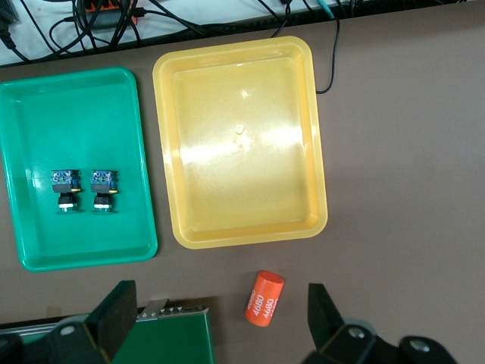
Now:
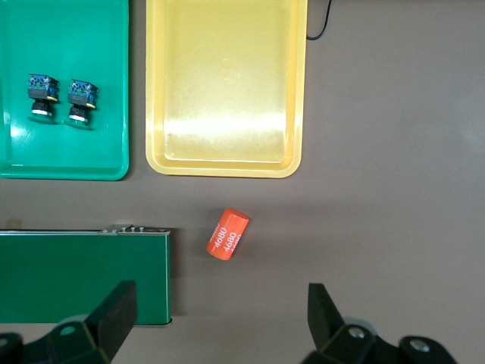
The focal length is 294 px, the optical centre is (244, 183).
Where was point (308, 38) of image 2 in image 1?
[318, 92]
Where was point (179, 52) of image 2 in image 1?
[191, 126]
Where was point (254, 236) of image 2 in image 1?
[290, 296]
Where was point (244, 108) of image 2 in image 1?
[263, 171]
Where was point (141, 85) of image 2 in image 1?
[158, 163]
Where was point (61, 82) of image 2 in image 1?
[82, 170]
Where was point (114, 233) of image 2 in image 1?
[154, 317]
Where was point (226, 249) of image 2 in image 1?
[265, 315]
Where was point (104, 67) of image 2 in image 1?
[120, 151]
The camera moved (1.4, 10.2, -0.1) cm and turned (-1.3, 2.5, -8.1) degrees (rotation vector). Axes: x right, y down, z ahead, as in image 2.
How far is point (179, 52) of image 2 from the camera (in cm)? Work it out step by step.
Same point in image 1: (191, 126)
Lens distortion: small
With the camera's turn undone = (191, 126) rotated by (1.3, -2.5, 8.1) degrees = (187, 111)
Shift in y = 111 - 52 = 59 px
Pixels from centre = 111 - 183 = -72 px
Depth = (focal length * move down - pixels from centre * move ahead) / shift = (294 * 10.2 - (-72) * (-0.1)) / 59 = (2998.8 - 7.2) / 59 = 2991.6 / 59 = 50.7 cm
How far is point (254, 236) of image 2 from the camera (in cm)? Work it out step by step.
Same point in image 1: (290, 296)
Lens distortion: small
With the camera's turn undone = (290, 296) rotated by (1.3, -2.5, 8.1) degrees = (261, 292)
Shift in y = 292 - 236 = 56 px
Pixels from centre = 292 - 183 = 109 px
Depth = (focal length * move down - pixels from centre * move ahead) / shift = (294 * 10.2 - 109 * (-0.1)) / 56 = (2998.8 - (-10.9)) / 56 = 3009.7 / 56 = 53.7 cm
